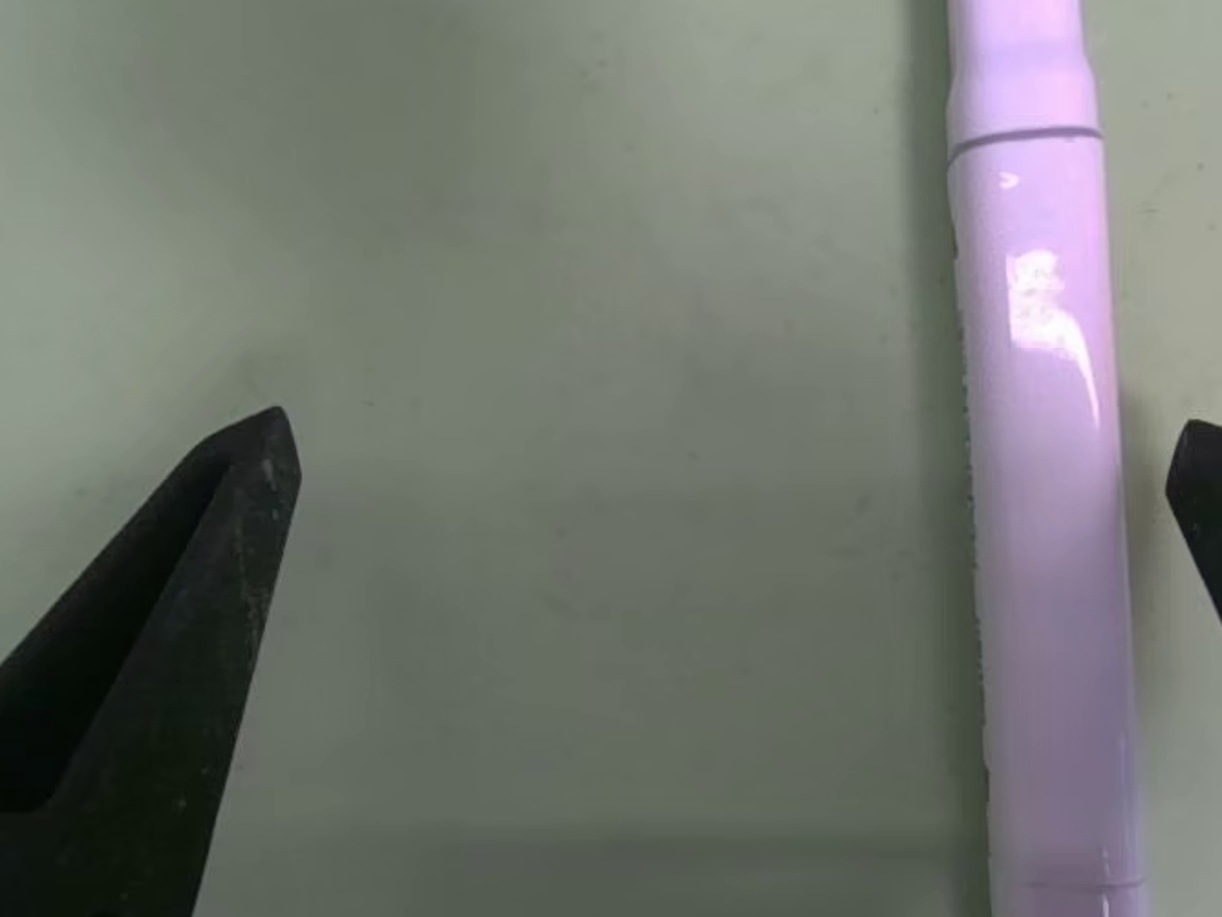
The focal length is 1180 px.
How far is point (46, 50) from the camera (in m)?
0.153
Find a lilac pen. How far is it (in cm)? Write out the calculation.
Location: (1043, 553)
Endpoints: (972, 470), (1122, 461)
Size in the image = sqrt((1122 - 972)^2 + (470 - 461)^2) = 150 px
True size ≈ 1.5 cm
Depth = focal length * true size / size in the image = 1180 * 1.5 / 150 = 11.8 cm
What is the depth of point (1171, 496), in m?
0.130
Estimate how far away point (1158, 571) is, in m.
0.138
